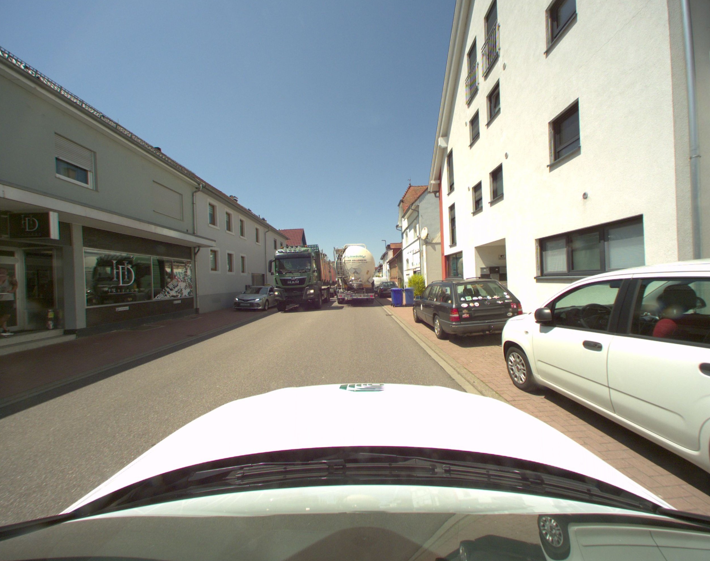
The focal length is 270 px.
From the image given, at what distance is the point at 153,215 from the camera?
1144cm

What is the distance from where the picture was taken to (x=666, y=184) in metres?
4.35

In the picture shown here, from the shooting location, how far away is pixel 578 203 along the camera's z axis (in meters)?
6.16

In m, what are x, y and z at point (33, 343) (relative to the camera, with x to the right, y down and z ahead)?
(-8.23, 1.59, 7.10)

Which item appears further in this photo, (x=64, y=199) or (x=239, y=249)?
(x=239, y=249)

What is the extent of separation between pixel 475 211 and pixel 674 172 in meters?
7.43

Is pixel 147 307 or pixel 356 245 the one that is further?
pixel 356 245

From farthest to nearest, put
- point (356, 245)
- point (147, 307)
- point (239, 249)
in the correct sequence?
point (239, 249), point (356, 245), point (147, 307)

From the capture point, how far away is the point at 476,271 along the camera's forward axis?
12.0m

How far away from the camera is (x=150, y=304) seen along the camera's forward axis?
11.1 metres

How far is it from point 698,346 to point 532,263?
7.02 m

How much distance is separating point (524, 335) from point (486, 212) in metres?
8.58

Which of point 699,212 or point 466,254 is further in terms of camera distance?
point 466,254

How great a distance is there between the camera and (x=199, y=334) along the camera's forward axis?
29.9 feet

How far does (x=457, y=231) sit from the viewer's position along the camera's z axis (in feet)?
45.7

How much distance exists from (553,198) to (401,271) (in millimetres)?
29464

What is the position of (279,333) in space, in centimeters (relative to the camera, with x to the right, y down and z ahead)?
(-230, 160, 838)

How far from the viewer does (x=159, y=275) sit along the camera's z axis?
553 inches

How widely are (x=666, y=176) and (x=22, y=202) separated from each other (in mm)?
12464

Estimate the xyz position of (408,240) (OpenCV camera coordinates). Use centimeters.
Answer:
(537, -395, 2723)

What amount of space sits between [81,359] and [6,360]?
1.60 metres

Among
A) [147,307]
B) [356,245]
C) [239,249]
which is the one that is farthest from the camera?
[239,249]

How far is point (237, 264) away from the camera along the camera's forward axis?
19212 mm
